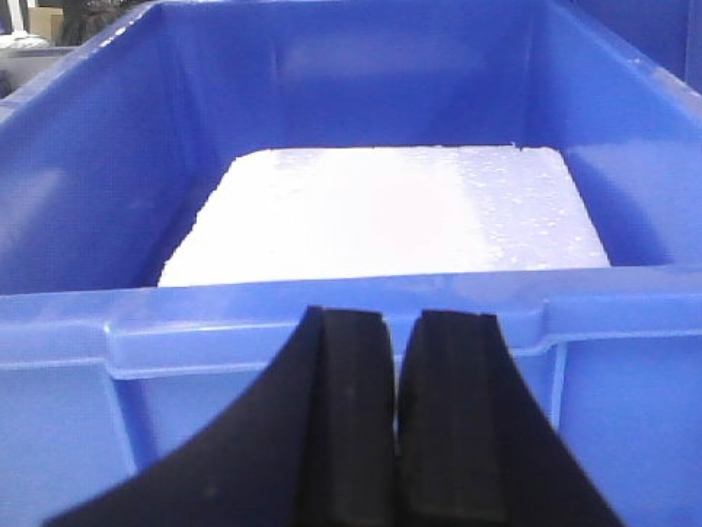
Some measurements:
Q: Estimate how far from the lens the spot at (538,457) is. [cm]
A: 8.3cm.
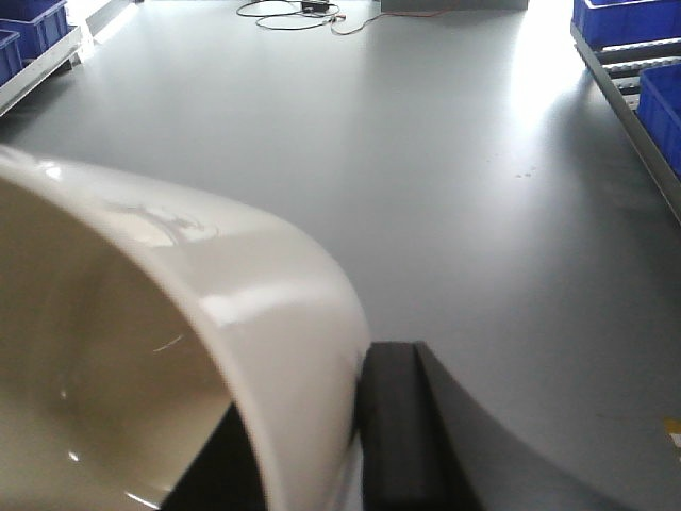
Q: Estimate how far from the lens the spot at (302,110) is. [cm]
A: 227.9cm.
